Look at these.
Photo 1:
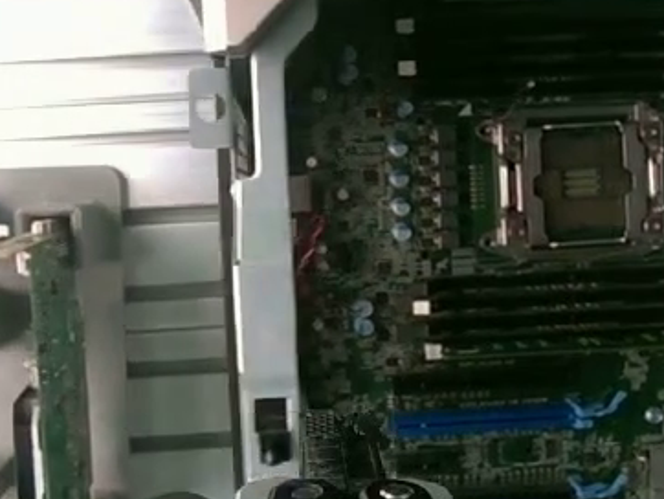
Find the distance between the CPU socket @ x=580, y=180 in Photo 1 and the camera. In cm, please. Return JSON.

{"answer_cm": 36}

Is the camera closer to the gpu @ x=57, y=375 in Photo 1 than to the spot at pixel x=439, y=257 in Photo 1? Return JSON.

{"answer": true}

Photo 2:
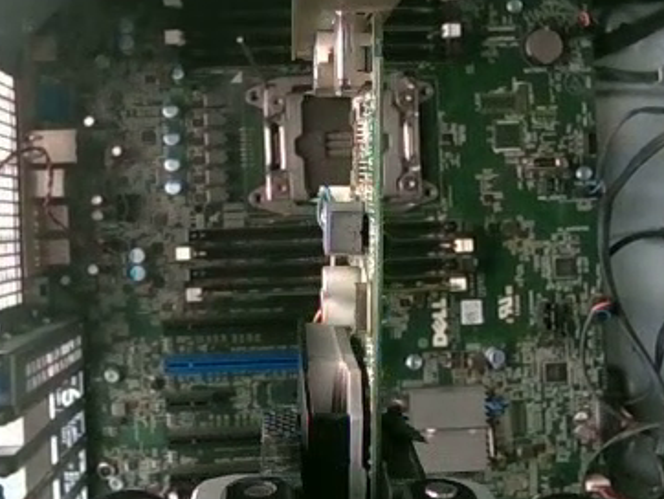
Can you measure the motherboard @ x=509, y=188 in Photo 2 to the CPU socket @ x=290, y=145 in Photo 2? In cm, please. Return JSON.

{"answer_cm": 12}

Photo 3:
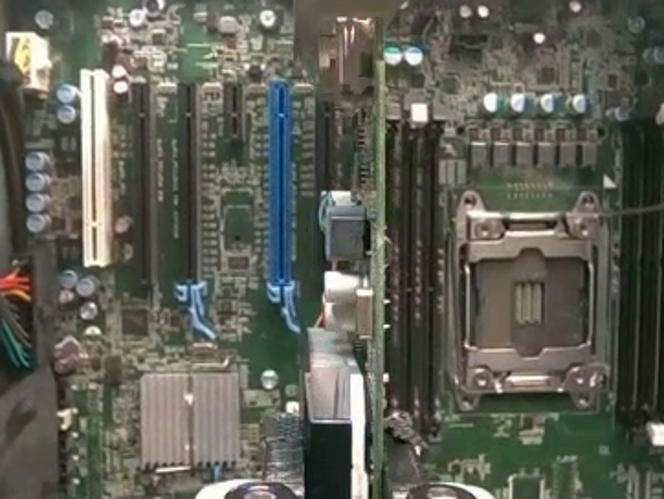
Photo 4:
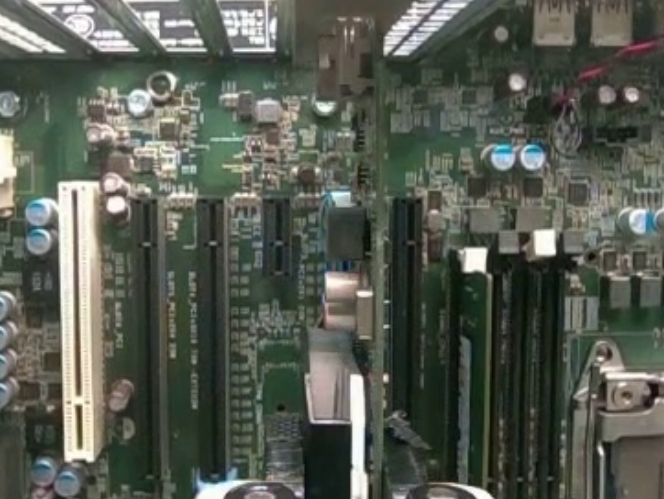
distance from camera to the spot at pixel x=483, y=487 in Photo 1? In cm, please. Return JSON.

{"answer_cm": 37}

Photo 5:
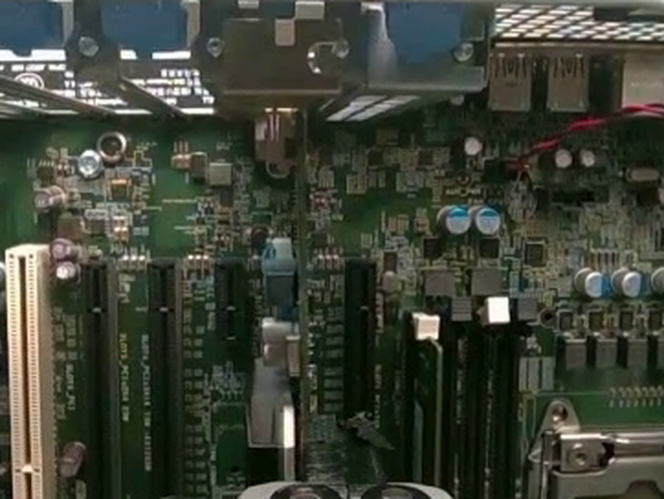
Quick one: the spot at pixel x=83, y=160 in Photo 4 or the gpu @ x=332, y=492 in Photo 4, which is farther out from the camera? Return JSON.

{"answer": "spot at pixel x=83, y=160 in Photo 4"}

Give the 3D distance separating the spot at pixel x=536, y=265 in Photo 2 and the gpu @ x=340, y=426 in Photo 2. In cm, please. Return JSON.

{"answer_cm": 29}

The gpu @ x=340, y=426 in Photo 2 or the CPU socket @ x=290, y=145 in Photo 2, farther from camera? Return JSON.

{"answer": "CPU socket"}

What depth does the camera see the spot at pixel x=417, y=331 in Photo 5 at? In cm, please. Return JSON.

{"answer_cm": 22}

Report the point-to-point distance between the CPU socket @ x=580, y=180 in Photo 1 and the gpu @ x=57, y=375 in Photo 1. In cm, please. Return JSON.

{"answer_cm": 26}

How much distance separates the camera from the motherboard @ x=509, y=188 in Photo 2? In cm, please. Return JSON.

{"answer_cm": 40}

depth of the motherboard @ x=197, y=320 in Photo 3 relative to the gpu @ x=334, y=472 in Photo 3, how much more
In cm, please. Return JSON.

{"answer_cm": 20}

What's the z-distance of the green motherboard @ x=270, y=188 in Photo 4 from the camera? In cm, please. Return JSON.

{"answer_cm": 23}

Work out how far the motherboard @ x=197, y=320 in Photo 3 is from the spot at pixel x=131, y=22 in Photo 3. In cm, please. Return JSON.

{"answer_cm": 14}

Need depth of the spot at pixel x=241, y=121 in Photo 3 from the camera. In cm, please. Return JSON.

{"answer_cm": 32}

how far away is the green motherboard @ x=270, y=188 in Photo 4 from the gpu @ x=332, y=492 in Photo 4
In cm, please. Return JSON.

{"answer_cm": 13}

